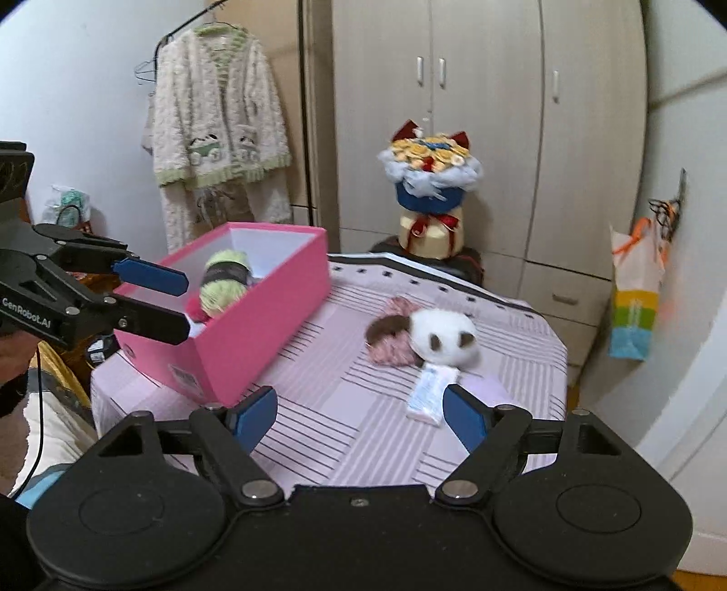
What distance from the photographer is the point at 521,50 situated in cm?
68.4

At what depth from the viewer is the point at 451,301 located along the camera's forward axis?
1.818 feet

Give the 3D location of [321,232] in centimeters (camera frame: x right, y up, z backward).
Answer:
(-5.6, 12.7, -50.2)

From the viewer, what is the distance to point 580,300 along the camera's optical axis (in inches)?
39.64

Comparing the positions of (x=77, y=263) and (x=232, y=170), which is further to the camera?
(x=232, y=170)

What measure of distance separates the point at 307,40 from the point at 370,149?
58.5cm

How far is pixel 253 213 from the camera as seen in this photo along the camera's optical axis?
142.8cm

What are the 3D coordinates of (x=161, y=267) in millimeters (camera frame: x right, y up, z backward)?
(-142, 35, -214)

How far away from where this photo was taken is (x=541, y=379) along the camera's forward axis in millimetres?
391

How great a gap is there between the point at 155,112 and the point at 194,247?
31.95 inches

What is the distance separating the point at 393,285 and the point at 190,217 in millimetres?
943

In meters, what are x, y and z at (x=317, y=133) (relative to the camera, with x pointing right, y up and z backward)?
(-0.170, 0.748, -1.244)

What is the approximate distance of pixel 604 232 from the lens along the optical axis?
0.854m

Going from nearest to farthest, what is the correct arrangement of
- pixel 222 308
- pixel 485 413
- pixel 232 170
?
pixel 485 413 < pixel 222 308 < pixel 232 170

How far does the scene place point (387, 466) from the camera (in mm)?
302

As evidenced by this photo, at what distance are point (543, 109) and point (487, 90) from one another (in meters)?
0.179

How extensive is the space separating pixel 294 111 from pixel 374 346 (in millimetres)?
1197

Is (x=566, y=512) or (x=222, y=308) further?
(x=222, y=308)

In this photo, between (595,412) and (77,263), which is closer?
(77,263)

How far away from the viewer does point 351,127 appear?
1.054 m

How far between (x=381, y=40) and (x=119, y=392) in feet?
3.862

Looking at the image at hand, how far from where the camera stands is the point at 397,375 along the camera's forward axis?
0.406 meters

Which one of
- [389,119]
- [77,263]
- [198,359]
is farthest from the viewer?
[389,119]
